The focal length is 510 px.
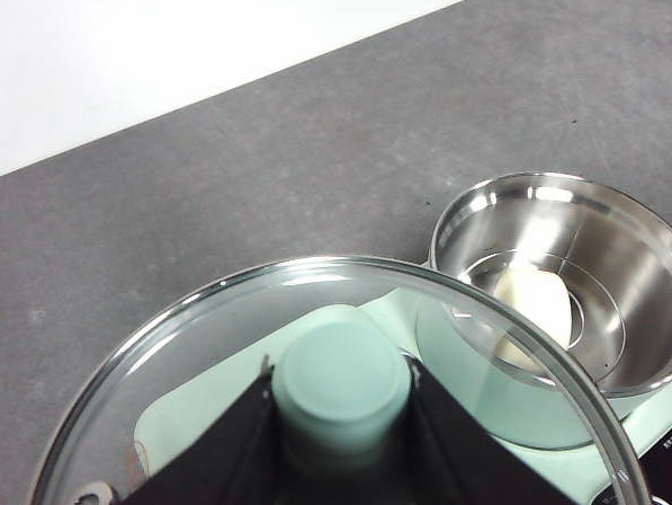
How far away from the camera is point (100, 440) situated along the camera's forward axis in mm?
155

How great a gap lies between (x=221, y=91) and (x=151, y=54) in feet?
0.328

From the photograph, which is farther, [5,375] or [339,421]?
[5,375]

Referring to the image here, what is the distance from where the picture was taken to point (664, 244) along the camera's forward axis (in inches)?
12.64

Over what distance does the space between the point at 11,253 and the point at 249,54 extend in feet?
1.129

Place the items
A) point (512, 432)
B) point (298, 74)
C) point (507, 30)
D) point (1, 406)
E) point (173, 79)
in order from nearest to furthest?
point (512, 432), point (1, 406), point (173, 79), point (298, 74), point (507, 30)

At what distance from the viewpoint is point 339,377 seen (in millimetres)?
97

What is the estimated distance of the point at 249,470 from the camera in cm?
8.3

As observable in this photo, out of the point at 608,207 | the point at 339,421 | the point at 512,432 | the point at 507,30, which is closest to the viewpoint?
the point at 339,421

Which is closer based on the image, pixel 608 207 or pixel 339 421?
pixel 339 421

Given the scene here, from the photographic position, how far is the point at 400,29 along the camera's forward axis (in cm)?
72.3

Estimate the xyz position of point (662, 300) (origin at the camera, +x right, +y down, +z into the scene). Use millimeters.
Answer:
(203, 30, 317)

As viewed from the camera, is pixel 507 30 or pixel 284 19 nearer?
pixel 284 19

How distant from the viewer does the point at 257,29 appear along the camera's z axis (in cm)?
61.5

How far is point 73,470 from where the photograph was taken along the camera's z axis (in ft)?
0.480

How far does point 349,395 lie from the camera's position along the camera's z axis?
0.094 meters

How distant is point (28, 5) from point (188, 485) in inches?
21.05

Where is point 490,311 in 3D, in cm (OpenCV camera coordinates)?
(5.5, 2.1, 18.0)

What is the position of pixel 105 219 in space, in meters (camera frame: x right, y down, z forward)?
(-0.229, -0.033, 0.514)

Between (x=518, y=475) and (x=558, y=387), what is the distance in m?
0.103

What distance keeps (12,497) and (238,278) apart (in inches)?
11.62

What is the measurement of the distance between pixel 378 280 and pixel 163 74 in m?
0.494

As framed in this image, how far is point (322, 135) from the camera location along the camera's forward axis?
1.927 feet
